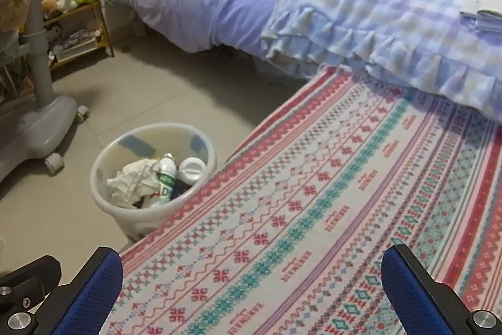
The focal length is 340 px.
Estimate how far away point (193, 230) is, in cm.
35.9
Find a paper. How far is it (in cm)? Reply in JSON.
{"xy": [131, 183], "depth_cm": 42.2}
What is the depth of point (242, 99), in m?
1.185
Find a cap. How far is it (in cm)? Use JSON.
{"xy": [192, 170], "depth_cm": 45.2}
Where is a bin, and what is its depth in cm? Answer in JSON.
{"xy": [106, 190], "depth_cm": 45.0}
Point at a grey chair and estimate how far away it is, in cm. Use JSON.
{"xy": [38, 99], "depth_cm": 104.8}
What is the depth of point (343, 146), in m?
0.443
